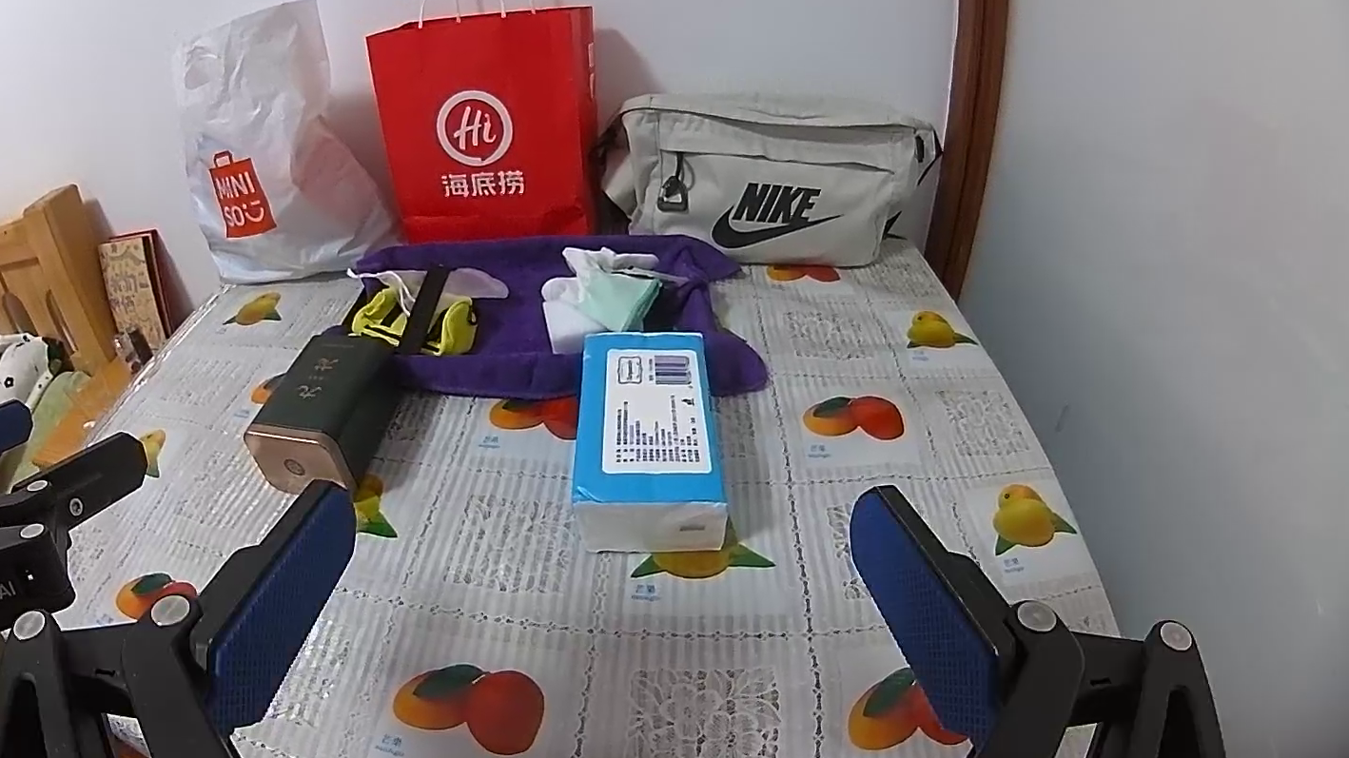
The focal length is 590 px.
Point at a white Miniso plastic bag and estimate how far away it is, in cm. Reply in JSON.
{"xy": [283, 197], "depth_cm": 55.9}
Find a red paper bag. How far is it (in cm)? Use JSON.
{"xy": [488, 103], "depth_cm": 57.5}
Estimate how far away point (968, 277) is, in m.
0.72
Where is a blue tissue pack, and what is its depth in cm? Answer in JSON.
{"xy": [647, 476], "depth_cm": 32.8}
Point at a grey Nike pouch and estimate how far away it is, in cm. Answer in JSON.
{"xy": [773, 180], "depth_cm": 58.4}
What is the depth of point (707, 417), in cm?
36.5
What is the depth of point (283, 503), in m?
0.38
